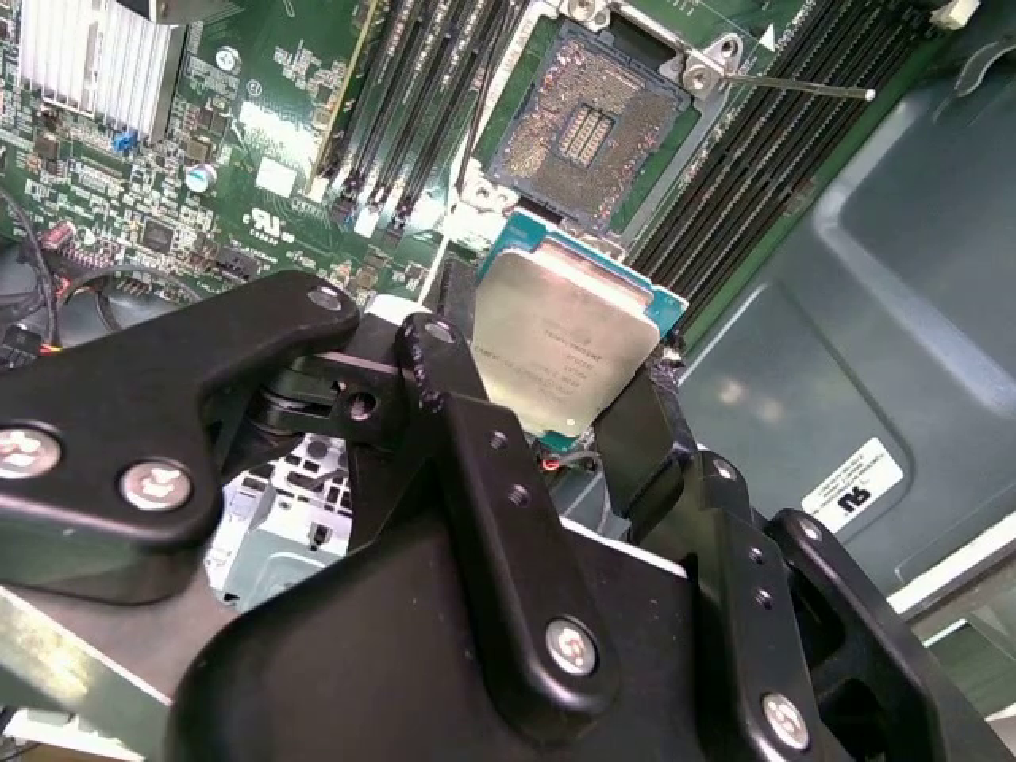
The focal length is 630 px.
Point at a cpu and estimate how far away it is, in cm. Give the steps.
Location: (564, 342)
Opposite edges: (477, 291), (630, 378)
Apparent size = sqrt((630 - 477)**2 + (378 - 291)**2) = 176 px
True size ~ 4.2 cm
Depth = focal length * true size / apparent size = 630 * 4.2 / 176 = 15.0 cm
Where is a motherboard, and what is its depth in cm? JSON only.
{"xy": [238, 143], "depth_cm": 23.0}
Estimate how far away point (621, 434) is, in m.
0.148
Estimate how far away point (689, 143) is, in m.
0.226
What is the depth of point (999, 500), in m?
0.134
